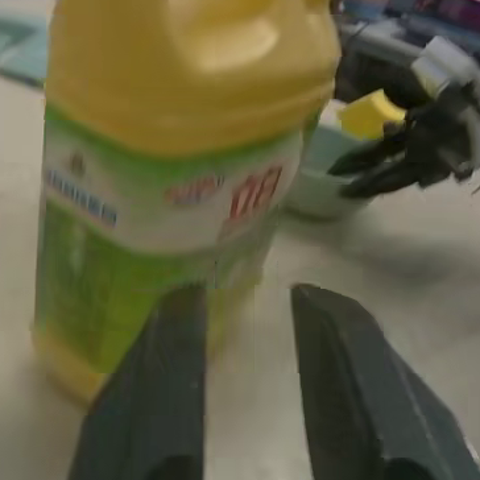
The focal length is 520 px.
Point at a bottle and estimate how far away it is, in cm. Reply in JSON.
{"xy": [143, 156], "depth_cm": 16.3}
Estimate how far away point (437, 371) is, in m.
0.324
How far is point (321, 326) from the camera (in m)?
0.079
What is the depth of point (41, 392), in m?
0.238
